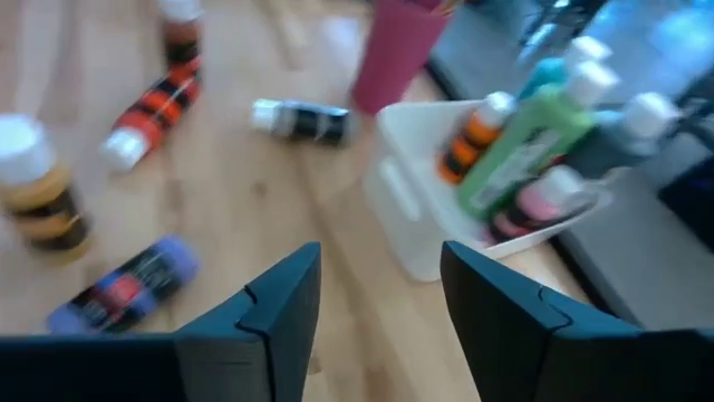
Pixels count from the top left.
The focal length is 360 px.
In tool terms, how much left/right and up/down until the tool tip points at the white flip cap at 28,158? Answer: 16.5 cm to the left; 1.3 cm up.
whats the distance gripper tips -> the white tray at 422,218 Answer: 15.8 cm.
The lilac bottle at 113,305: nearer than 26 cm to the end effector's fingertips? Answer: Yes.
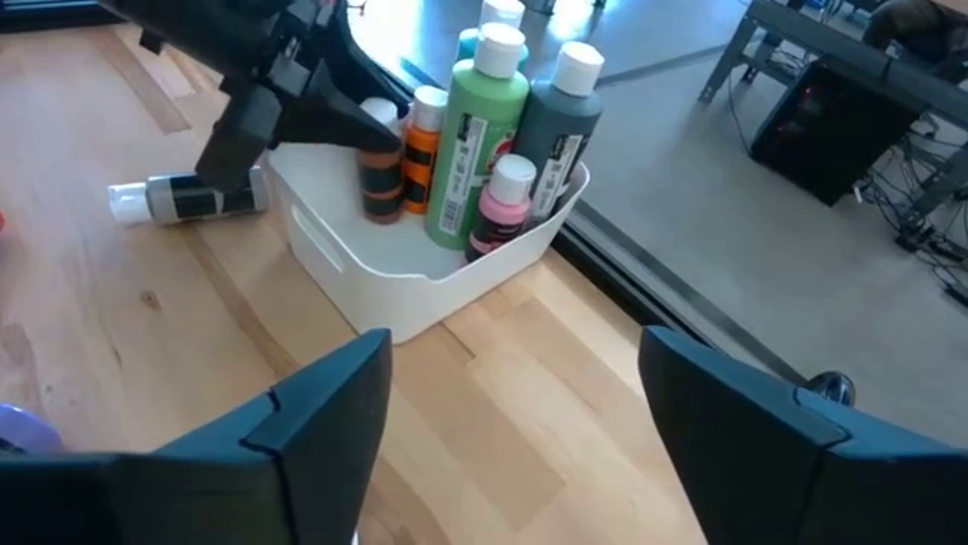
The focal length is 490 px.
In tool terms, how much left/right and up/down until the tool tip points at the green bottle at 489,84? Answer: 0.6 cm to the left; 5.5 cm up.
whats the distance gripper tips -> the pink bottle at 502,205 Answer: 22.0 cm.
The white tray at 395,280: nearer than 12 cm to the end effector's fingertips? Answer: No.
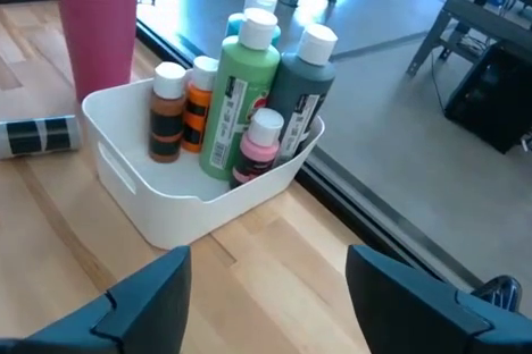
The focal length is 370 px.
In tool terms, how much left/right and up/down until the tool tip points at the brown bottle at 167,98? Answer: 7.8 cm to the left; 2.5 cm up.
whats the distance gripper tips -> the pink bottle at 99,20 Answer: 33.5 cm.
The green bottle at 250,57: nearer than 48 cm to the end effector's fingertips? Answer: Yes.
